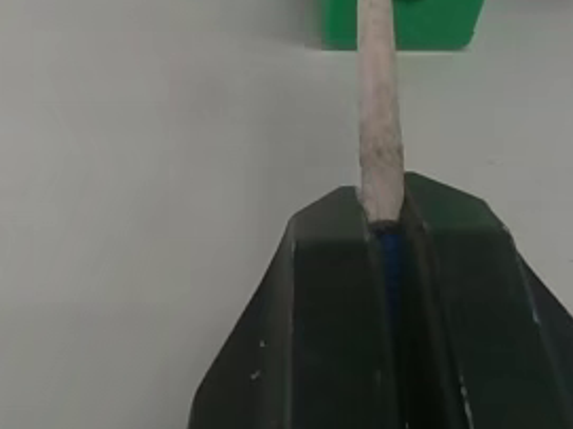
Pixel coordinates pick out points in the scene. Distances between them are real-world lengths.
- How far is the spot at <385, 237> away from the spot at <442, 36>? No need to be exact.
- ~8 centimetres
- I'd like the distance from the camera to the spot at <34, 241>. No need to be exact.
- ~13 centimetres
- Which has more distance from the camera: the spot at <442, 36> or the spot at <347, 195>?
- The spot at <442, 36>
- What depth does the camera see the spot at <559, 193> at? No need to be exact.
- ~14 centimetres
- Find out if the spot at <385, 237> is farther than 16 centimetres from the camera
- No
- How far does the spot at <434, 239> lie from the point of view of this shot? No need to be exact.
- ~8 centimetres
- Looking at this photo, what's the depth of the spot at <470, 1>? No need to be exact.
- ~14 centimetres
